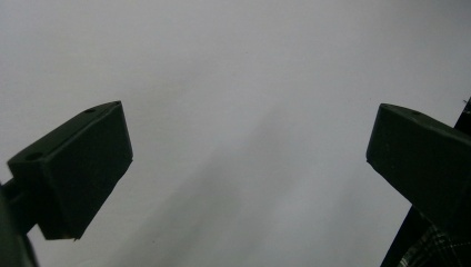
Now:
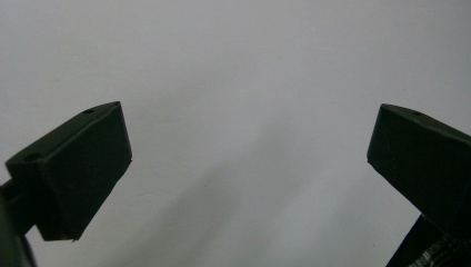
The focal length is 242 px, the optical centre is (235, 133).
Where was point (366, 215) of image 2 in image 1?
[334, 252]
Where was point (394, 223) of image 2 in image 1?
[364, 256]
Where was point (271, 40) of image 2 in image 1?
[225, 55]
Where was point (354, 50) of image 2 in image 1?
[316, 58]
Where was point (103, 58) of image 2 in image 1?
[30, 95]
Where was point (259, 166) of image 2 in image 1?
[215, 209]
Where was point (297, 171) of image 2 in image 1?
[257, 210]
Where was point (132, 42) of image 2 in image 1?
[65, 73]
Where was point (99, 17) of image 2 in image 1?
[23, 44]
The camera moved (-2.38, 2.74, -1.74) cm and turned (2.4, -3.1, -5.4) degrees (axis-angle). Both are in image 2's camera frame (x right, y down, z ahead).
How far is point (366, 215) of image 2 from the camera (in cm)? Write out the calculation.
Match in image 1: (334, 252)
Lens distortion: small
With the camera's turn undone = (334, 252) rotated by (-2.4, 3.1, 5.4) degrees = (339, 278)
Disparity in y = 278 − 215 = 63 px
Pixels from centre = 278 − 133 = 145 px
Depth = (focal length × move down − pixels from centre × move ahead) ÷ disparity = (242 × 2.74 − 145 × (-1.74)) ÷ 63 = (663.08 − (-252.3)) ÷ 63 = 915.38 ÷ 63 = 14.5 cm
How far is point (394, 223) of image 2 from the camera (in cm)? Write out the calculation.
Match in image 1: (364, 256)
Lens distortion: small
With the camera's turn undone = (364, 256) rotated by (-2.4, 3.1, 5.4) degrees = (371, 286)
Disparity in y = 286 − 223 = 63 px
Pixels from centre = 286 − 133 = 153 px
Depth = (focal length × move down − pixels from centre × move ahead) ÷ disparity = (242 × 2.74 − 153 × (-1.74)) ÷ 63 = (663.08 − (-266.22)) ÷ 63 = 929.3 ÷ 63 = 14.8 cm
